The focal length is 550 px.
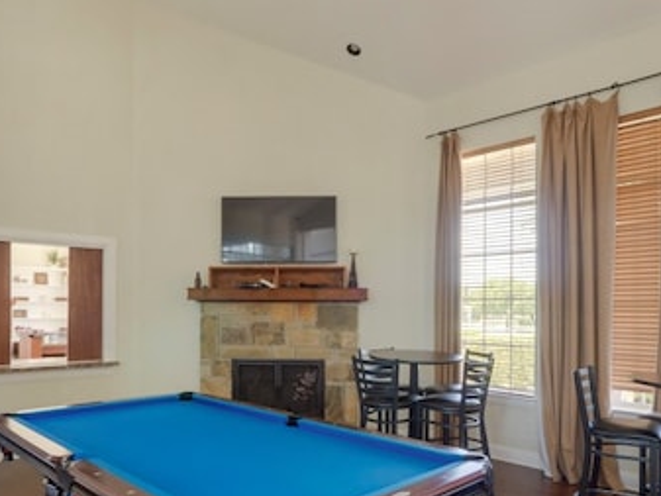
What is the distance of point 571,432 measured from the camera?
4.18 metres

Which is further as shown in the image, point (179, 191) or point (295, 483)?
point (179, 191)

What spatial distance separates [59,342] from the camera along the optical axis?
7.77m

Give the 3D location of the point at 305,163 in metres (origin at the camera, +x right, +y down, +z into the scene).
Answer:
(-0.28, -0.85, 5.92)

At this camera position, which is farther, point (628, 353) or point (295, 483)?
point (628, 353)

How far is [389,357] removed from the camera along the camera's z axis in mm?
4180

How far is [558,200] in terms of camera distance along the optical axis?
4.49 m

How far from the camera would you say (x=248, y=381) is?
5538mm

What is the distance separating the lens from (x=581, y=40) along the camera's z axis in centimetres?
455

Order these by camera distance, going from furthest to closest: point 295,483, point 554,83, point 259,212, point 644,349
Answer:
point 259,212, point 554,83, point 644,349, point 295,483

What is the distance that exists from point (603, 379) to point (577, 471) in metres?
0.77

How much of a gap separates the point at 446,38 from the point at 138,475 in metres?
4.28

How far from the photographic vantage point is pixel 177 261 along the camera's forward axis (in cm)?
567

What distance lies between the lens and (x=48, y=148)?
5.07 metres

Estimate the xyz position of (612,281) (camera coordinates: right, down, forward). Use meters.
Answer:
(2.13, 0.28, 4.19)

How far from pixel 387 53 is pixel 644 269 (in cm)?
291

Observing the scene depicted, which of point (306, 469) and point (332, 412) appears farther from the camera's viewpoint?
point (332, 412)

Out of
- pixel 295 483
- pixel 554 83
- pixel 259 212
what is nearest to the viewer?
pixel 295 483

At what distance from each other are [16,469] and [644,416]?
4.70m

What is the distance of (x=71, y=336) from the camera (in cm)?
526

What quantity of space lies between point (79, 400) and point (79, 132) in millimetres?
2542

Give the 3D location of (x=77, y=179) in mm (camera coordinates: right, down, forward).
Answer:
(-2395, -616, 5219)

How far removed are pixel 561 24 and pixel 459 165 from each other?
1.40 meters
